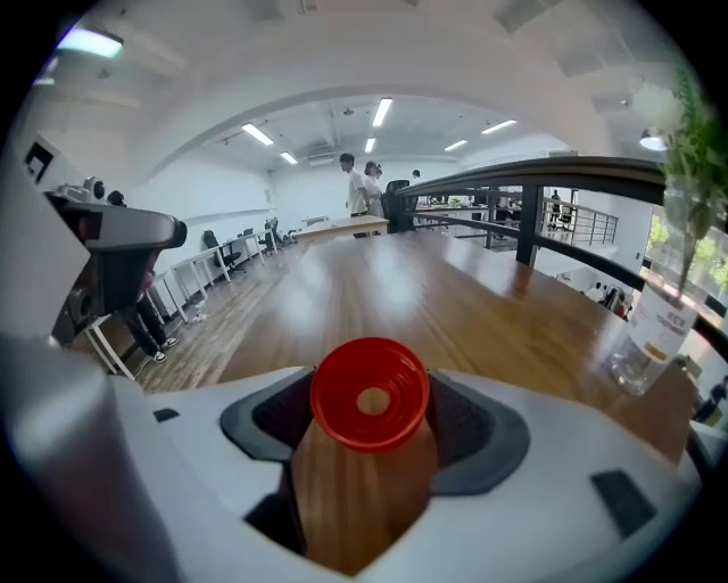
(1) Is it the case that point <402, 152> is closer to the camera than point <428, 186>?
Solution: No.
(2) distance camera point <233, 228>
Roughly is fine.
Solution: 12 ft.
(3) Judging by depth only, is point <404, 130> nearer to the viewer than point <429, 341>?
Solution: No.
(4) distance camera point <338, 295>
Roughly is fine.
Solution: 1 ft.
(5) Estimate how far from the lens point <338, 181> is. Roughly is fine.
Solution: 19 ft.
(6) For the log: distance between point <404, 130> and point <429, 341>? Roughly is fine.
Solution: 23 ft.
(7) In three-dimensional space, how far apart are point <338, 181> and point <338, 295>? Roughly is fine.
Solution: 22 ft.
